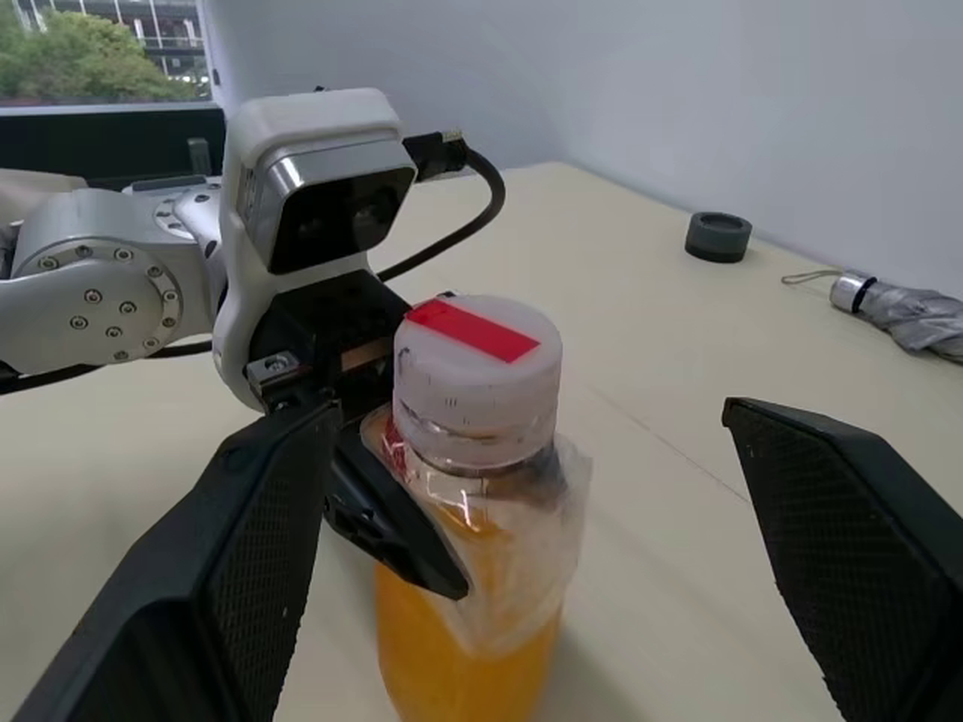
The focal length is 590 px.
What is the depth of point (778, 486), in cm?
8.7
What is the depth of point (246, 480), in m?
0.07
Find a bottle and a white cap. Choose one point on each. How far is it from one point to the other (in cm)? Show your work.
Bottle: pixel (467, 435), depth ~ 12.4 cm
White cap: pixel (473, 406), depth ~ 11.9 cm
Offset in the image plane ~ 0.6 cm
Depth offset = 12.4 - 11.9 = 0.5 cm
Total distance = sqrt(offset in the image plane**2 + depth offset**2) = sqrt(0.6**2 + 0.5**2) = 0.8 cm
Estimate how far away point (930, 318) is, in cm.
47.8
